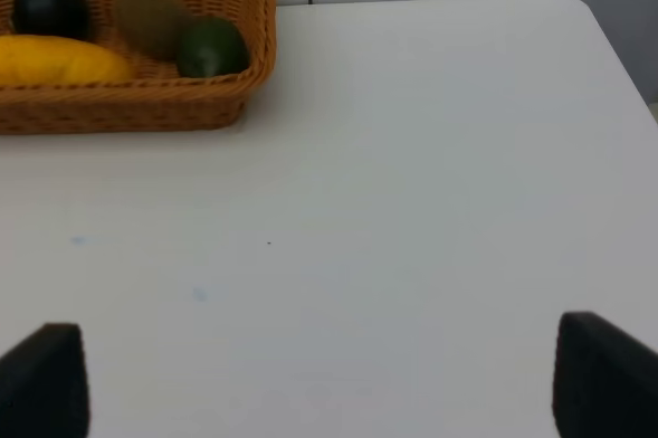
**The gripper tips — how far from the yellow mango, in inches?**
17.2 inches.

